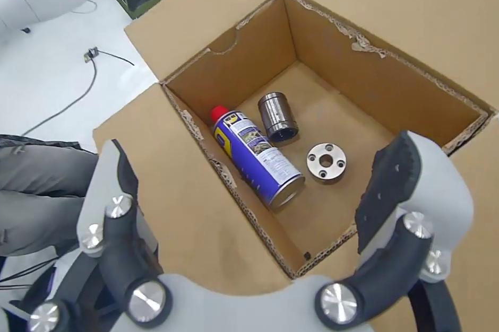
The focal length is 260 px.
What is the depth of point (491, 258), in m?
0.17
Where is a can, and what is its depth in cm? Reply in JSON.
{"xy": [254, 156], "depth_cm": 36.8}
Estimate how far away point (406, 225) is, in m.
0.07
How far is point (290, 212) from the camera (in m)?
0.38
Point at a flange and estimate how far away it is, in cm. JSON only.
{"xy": [326, 163], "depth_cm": 39.8}
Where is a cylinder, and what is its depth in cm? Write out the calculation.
Pixel: (278, 118)
Edges: (267, 93), (287, 144)
Span in the image = sqrt((287 - 267)^2 + (144 - 93)^2) = 55 px
True span: about 9.2 cm
Depth = focal length * true span / span in the image = 260 * 9.2 / 55 = 43.5 cm
